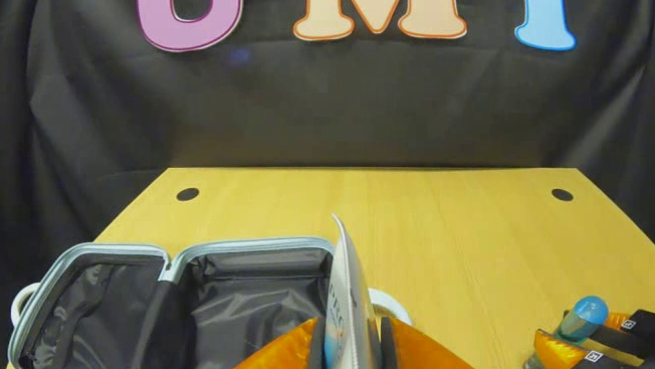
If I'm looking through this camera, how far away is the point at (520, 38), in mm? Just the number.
500
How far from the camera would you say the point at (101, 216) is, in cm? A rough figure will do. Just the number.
81
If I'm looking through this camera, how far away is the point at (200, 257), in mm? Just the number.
404
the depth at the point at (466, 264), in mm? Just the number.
430
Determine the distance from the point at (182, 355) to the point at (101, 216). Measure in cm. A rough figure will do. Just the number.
75
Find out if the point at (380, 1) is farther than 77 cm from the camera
No.
